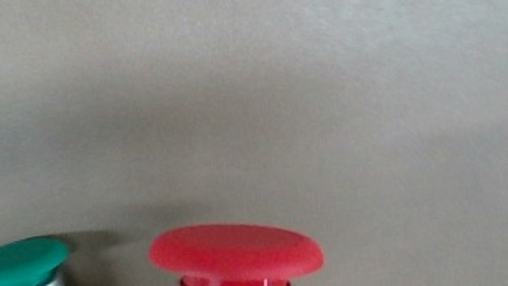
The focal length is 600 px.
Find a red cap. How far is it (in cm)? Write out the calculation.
Position in the image: (230, 265)
Edge pixels: (156, 264), (322, 264)
Apparent size = 322 - 156 = 166 px
True size ≈ 3.8 cm
Distance = focal length · true size / apparent size = 600 · 3.8 / 166 = 13.7 cm
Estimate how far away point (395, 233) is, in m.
0.243
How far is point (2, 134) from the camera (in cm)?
23.4
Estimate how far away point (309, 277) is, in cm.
24.8
